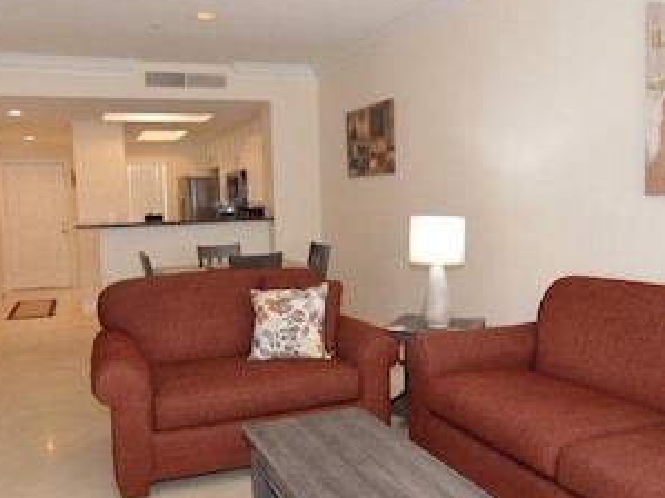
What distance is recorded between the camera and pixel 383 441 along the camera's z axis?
2.20 m

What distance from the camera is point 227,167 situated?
8830 millimetres

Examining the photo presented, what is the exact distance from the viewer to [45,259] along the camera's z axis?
996 cm

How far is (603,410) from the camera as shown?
8.02 ft

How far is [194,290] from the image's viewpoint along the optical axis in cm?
353

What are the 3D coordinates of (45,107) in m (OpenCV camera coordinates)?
(-2.69, -1.32, 6.23)

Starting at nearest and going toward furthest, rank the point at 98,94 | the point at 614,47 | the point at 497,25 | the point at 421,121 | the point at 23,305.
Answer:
1. the point at 614,47
2. the point at 497,25
3. the point at 421,121
4. the point at 98,94
5. the point at 23,305

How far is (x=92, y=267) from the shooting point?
788 cm

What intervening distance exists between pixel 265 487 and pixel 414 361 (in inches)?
37.0

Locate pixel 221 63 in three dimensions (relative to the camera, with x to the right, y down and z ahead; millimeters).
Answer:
(-992, -1645, 5975)

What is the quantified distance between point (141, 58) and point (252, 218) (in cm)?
193

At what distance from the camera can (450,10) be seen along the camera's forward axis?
4.23 m

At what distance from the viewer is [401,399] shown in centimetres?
382

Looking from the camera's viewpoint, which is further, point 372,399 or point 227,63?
point 227,63

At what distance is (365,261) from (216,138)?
4.27m

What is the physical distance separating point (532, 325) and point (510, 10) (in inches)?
67.7

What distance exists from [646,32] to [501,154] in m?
1.09

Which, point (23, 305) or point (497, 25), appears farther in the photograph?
point (23, 305)

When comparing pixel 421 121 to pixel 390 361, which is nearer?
pixel 390 361

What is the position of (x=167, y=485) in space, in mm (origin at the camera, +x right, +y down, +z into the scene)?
(-743, 1066, 2989)

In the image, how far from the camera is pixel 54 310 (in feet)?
26.3

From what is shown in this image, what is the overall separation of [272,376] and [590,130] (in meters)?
1.87

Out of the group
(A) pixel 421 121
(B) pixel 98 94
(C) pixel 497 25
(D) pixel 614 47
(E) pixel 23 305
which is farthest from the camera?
(E) pixel 23 305
